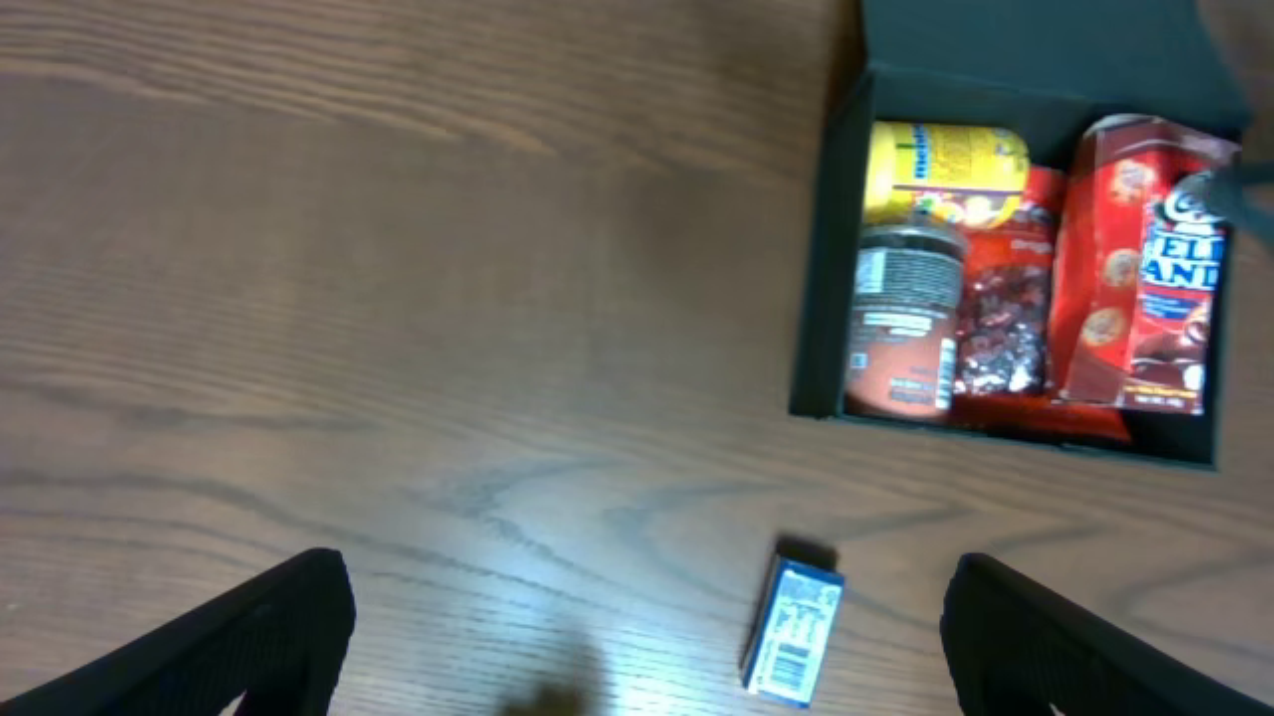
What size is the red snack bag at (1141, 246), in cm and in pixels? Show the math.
Actual size: about 14.2 cm
Opposite edges: (1118, 405), (1160, 119)
Size in pixels = sqrt((1160 - 1118)^2 + (405 - 119)^2) = 289 px
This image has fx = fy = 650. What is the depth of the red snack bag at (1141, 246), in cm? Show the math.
Distance = focal length * actual size / size in pixels = 650 * 14.2 / 289 = 31.9 cm
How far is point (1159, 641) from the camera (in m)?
0.390
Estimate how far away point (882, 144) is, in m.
0.344
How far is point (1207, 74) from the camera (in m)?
0.341
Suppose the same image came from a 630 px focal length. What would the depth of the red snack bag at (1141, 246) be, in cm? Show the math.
Distance = focal length * actual size / size in pixels = 630 * 14.2 / 289 = 31.0 cm
